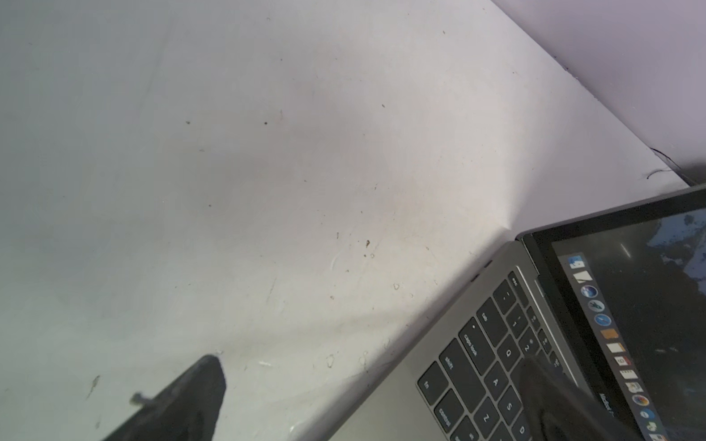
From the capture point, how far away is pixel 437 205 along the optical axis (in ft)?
0.64

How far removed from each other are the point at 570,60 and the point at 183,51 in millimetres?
343

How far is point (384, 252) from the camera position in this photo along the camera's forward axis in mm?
179

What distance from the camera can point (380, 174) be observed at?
7.16 inches

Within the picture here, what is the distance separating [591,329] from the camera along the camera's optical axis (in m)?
0.21

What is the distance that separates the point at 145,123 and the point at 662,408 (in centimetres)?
36.2

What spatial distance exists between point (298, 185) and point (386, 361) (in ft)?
0.34

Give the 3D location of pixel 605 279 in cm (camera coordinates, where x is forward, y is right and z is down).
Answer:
(18.9, 16.8, 3.7)

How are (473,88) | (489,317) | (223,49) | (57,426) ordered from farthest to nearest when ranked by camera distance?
(473,88) > (489,317) > (223,49) > (57,426)

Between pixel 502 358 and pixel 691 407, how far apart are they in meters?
0.14

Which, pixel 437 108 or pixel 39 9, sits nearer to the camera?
pixel 39 9

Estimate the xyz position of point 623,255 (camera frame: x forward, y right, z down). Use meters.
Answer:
(0.176, 0.170, 0.020)

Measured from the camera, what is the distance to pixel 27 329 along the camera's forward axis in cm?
12.4

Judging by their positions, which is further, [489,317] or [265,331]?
[489,317]

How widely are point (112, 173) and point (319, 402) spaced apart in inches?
5.44

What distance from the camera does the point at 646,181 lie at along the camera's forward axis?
30.3 cm

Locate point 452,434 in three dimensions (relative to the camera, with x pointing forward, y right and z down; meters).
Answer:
(0.176, 0.058, 0.115)

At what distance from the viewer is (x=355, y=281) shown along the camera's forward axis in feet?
0.56

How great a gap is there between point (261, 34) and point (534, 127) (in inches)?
8.57

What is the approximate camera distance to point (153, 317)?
0.453ft

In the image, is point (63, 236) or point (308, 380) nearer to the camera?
point (63, 236)

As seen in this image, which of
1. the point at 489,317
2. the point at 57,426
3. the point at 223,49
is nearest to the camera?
the point at 57,426

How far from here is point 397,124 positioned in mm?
189
